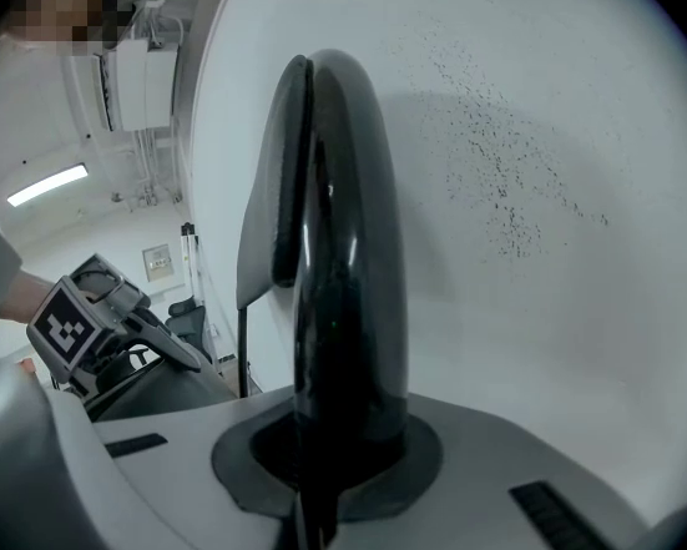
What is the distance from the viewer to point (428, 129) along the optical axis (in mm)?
115

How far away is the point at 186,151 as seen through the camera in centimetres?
134.0

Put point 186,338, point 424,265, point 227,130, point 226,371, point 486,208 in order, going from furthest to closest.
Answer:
point 226,371
point 186,338
point 227,130
point 424,265
point 486,208

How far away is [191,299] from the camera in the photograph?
157.9 centimetres

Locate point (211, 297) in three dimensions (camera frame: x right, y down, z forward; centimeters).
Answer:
(-183.6, 30.0, 227.1)

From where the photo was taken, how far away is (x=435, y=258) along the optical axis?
0.14m

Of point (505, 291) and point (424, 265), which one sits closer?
point (505, 291)

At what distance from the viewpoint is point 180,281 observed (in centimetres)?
243.6

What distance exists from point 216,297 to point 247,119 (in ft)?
7.65

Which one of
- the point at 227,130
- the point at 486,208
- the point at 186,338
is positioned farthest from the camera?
the point at 186,338

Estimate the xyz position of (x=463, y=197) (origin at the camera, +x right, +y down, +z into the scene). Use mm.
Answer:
(82, -54, 115)

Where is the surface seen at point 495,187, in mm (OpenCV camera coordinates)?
(97, -56, 98)

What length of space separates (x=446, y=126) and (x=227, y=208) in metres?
0.70

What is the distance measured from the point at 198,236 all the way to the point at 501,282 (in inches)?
98.35

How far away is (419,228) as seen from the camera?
145 millimetres

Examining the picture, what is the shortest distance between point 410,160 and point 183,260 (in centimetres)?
241.1

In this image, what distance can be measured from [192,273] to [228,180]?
183.9cm

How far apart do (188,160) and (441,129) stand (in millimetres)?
2220

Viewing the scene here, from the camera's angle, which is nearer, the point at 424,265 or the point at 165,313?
the point at 424,265

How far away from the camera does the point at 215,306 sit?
7.544 feet

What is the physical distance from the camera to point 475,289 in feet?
0.41

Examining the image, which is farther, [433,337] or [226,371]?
[226,371]

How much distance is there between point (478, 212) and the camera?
0.362ft
